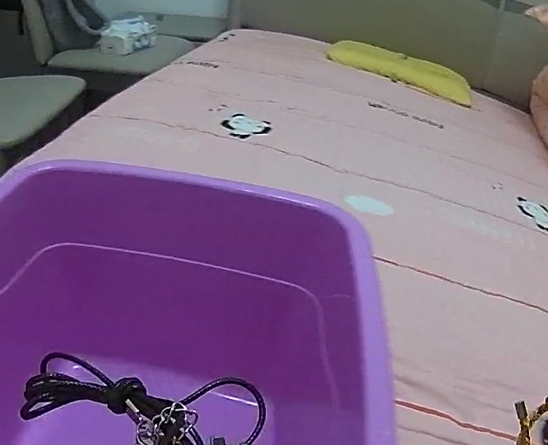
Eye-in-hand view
Query: Tell me whether the spot at x=357, y=53 is closer to the camera than the spot at x=223, y=405. (yes/no)
Result: No.
Query: How far is the spot at x=480, y=66 from where the picture was taken? (in m) Round it. Just the number.
Result: 1.7
Query: Of the spot at x=362, y=104 and the spot at x=261, y=25, which has the smaller depth?
Result: spot at x=362, y=104
